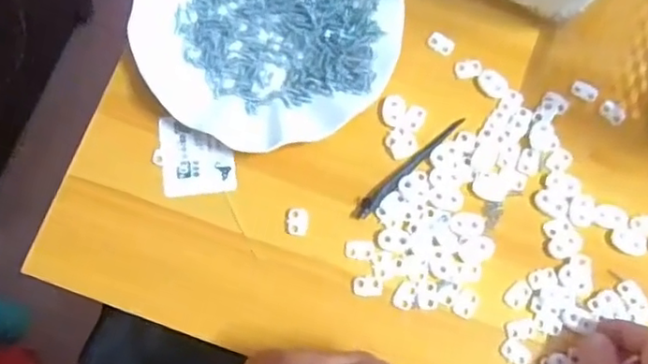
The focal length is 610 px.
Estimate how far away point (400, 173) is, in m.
0.425
